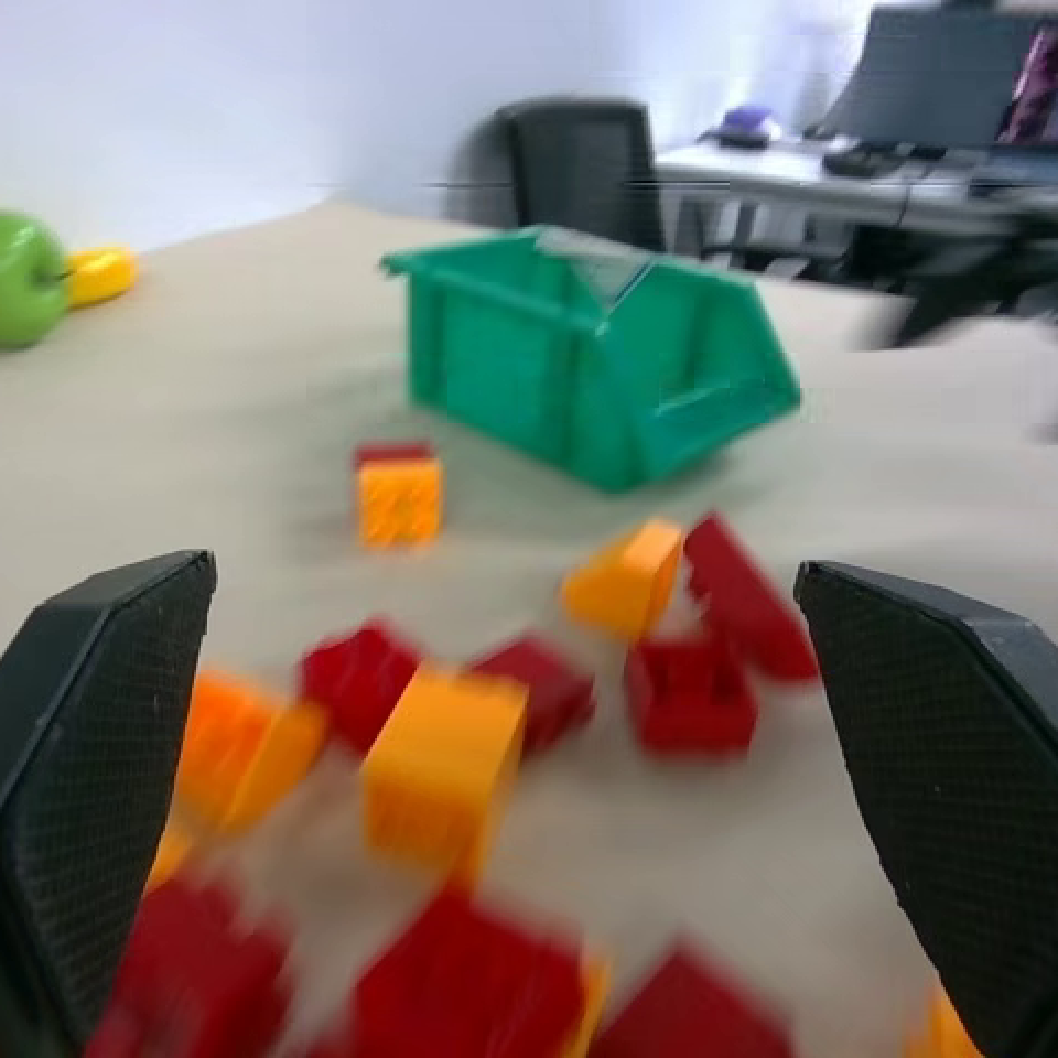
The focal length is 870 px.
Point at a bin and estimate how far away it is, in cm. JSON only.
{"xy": [589, 382], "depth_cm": 38.1}
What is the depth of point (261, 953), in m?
0.17
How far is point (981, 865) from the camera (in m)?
0.07
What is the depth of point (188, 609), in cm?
9.4
